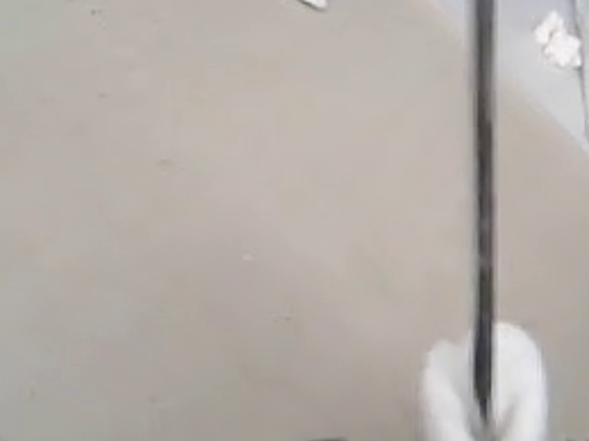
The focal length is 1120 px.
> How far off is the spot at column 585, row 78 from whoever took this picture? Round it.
About 37 inches.
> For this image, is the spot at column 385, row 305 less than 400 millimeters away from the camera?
No.
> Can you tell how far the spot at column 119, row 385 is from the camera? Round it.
About 18 inches.
